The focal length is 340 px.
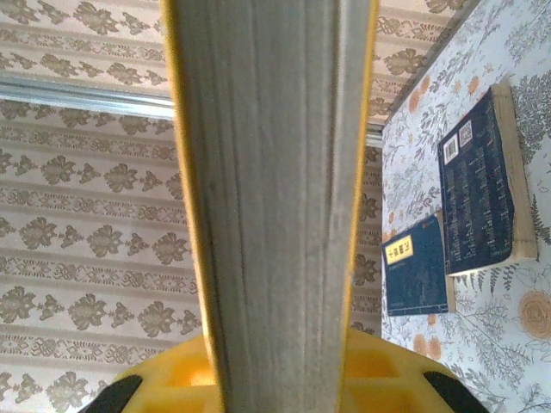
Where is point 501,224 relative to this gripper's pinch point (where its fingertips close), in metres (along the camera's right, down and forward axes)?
(0.216, -0.018, 0.230)

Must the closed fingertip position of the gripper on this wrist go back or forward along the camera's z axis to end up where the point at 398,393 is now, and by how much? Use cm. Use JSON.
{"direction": "back", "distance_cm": 3.5}

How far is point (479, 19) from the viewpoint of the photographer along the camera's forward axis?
41.9 cm

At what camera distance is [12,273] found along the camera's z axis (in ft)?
2.169

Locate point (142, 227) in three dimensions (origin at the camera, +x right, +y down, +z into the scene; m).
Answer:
(-0.287, 0.045, 0.709)

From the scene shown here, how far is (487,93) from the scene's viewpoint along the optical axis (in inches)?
14.17

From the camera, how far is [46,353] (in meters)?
0.627

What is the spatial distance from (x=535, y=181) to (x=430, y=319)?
232 mm

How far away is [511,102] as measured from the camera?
34.5 cm

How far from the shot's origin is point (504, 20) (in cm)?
37.2

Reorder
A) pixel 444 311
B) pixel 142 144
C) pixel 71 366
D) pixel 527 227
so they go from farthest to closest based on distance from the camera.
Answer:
pixel 142 144
pixel 71 366
pixel 444 311
pixel 527 227

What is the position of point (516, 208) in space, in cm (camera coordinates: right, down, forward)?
(22.0, 0.2, 30.7)

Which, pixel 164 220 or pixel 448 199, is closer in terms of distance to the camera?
pixel 448 199

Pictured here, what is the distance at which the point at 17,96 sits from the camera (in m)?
0.762

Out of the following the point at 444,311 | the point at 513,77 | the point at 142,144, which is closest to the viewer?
the point at 513,77

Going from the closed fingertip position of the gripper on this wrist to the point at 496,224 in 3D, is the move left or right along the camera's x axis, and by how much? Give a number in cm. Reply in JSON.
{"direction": "right", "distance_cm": 21.6}

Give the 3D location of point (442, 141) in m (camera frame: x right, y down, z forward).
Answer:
(0.226, -0.089, 0.459)

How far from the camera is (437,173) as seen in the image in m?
0.481

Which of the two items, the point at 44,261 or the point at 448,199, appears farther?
the point at 44,261

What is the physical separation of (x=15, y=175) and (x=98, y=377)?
0.460m

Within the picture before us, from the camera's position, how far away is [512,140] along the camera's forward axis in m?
0.331

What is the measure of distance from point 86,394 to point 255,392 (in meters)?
0.732

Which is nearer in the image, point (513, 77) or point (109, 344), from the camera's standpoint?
point (513, 77)

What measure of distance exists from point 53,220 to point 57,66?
1.065 ft

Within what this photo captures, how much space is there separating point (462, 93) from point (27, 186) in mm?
836

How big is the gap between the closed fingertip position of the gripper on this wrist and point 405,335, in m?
0.498

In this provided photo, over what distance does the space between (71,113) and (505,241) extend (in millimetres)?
866
